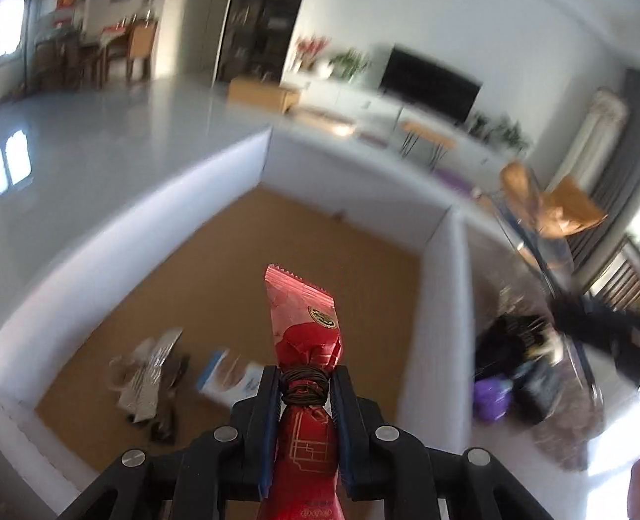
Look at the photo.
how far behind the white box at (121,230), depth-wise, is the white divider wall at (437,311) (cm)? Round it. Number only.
6
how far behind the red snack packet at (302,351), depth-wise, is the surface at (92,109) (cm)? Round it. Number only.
203
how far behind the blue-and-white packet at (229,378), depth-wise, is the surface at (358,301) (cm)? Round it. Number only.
12
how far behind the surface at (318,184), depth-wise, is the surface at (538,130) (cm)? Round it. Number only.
179
